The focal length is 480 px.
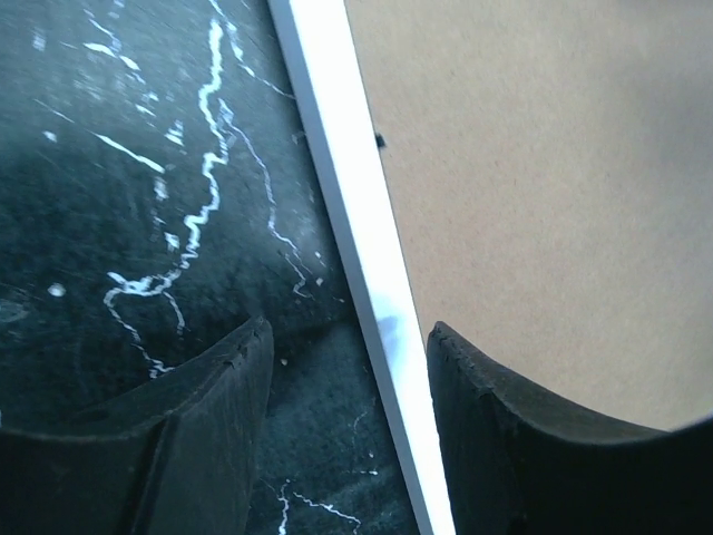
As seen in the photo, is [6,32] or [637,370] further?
[637,370]

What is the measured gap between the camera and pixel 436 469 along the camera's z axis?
19.2 cm

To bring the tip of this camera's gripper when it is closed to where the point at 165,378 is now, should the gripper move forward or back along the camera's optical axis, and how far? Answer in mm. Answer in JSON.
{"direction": "back", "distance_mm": 55}

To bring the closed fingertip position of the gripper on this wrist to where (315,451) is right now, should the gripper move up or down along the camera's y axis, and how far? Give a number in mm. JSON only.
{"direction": "down", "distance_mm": 48}

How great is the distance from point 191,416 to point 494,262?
0.448ft

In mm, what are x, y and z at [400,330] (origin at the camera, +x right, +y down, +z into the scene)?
(15, 22, 169)

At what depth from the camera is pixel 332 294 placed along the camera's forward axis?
0.541 feet

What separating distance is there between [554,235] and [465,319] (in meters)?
0.053

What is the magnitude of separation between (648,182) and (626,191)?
16 mm

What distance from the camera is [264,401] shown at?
0.449 feet

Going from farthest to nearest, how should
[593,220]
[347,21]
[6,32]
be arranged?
[593,220] > [347,21] > [6,32]

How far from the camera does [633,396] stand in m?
0.254

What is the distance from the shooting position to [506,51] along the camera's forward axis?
16.6 centimetres

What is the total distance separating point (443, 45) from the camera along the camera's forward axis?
0.504ft

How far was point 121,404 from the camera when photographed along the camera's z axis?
81 mm

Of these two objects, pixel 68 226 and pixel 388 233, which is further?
pixel 388 233

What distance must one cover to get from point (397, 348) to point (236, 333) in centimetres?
6.4

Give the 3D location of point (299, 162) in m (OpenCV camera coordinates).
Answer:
(-0.018, -0.032, 0.149)

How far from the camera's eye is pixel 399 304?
0.167 meters

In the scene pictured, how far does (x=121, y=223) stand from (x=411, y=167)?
89 millimetres

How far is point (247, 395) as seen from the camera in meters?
0.115

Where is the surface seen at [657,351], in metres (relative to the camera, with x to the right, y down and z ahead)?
(0.162, 0.045, 0.256)

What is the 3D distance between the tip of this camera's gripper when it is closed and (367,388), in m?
0.041

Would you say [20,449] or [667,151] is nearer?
[20,449]

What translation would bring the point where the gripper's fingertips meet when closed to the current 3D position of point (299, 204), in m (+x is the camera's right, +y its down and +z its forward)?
(-0.015, -0.039, 0.003)

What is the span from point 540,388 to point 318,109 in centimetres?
9.5

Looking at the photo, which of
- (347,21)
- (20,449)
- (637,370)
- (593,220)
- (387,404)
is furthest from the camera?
(637,370)
